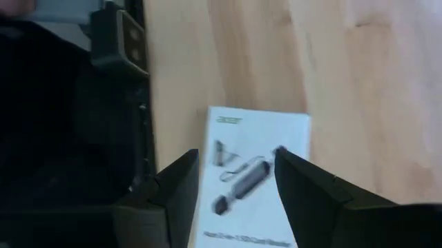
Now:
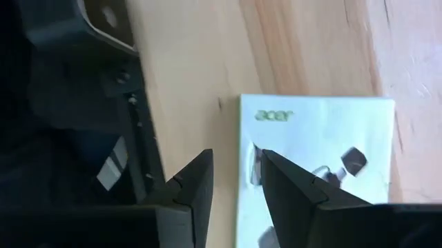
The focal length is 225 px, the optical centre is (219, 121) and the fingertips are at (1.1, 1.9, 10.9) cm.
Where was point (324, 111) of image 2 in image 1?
[264, 120]
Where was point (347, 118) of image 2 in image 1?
[277, 125]
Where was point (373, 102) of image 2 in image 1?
[295, 116]
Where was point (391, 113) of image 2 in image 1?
[307, 125]
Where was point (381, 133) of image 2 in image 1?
[300, 137]
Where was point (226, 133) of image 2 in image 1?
[198, 130]
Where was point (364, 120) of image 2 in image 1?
[289, 126]
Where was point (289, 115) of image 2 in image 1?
[239, 120]
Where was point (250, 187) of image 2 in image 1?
[210, 166]
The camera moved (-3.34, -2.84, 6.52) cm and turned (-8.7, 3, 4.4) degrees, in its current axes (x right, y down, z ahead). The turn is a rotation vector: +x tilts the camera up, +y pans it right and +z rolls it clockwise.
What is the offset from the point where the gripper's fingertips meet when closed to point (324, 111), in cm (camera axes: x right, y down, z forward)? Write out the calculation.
Match in image 1: (264, 120)
Lens distortion: small
With the camera's turn undone = (264, 120) rotated by (8.7, -3, -4.4) degrees = (251, 83)
Parallax in x = 251 - 324 = -73 px
Pixels from centre = 251 - 219 = 32 px
Depth = (focal length × move right - pixels from centre × move ahead) / parallax = (225 × (-3.34) - 32 × 6.52) / (-73) = (-751.5 - 208.64) / (-73) = -960.14 / (-73) = 13.2 cm
Right of the camera = (x - centre x) × depth / focal length = (324 - 219) × 13.2 / 225 = 6.2 cm
Down from the camera = (y - centre y) × depth / focal length = (111 - 121) × 13.2 / 225 = -0.6 cm
Offset = (right, down, depth) - fingertips = (6.2, -0.6, 13.2) - (1.1, 1.9, 10.9) = (5.1, -2.5, 2.3) cm
Between the fingers? no
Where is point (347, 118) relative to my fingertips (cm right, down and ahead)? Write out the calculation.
Match in image 1: (277, 125)
Lens distortion: small
With the camera's turn undone = (277, 125) rotated by (8.7, -3, -4.4) degrees = (264, 87)
Parallax in x = 264 - 347 = -83 px
Pixels from centre = 264 - 219 = 45 px
Depth = (focal length × move right - pixels from centre × move ahead) / parallax = (225 × (-3.34) - 45 × 6.52) / (-83) = (-751.5 - 293.4) / (-83) = -1044.9 / (-83) = 12.6 cm
Right of the camera = (x - centre x) × depth / focal length = (347 - 219) × 12.6 / 225 = 7.2 cm
Down from the camera = (y - centre y) × depth / focal length = (118 - 121) × 12.6 / 225 = -0.2 cm
Offset = (right, down, depth) - fingertips = (7.2, -0.2, 12.6) - (1.1, 1.9, 10.9) = (6.1, -2.1, 1.7) cm
Between the fingers? no
